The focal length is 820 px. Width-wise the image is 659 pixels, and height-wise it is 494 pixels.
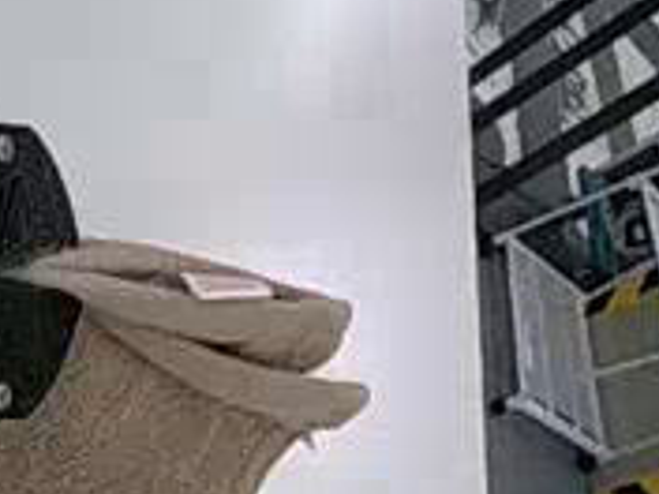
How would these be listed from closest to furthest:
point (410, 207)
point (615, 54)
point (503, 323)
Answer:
point (410, 207)
point (503, 323)
point (615, 54)

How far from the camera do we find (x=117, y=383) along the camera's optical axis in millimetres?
276

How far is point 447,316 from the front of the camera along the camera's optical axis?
49.7cm

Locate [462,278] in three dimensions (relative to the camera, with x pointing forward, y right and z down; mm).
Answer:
(530, 87, 21)

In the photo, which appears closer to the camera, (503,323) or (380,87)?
(380,87)

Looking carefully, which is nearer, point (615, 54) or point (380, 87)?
point (380, 87)

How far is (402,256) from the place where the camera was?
492 mm

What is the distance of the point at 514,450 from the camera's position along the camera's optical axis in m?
1.97

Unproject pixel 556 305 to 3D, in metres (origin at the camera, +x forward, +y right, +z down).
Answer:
(2.308, 0.650, 0.166)

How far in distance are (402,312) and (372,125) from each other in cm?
14.0

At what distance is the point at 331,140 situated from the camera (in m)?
0.50

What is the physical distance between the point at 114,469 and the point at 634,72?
4242 millimetres

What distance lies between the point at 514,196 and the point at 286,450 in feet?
7.56

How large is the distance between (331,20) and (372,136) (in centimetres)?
9.6

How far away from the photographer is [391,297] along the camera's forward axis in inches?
18.36

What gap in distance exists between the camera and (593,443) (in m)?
2.10

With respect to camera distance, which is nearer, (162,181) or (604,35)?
(162,181)

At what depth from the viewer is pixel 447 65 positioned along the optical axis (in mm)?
672

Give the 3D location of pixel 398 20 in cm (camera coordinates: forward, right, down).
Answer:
(64.3, 5.5, -17.8)

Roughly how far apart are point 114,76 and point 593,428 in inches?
79.46

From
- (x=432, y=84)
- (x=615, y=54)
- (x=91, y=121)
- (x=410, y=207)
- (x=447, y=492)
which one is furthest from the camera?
(x=615, y=54)

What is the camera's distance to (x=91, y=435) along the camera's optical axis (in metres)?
0.27

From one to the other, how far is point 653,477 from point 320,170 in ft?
6.13
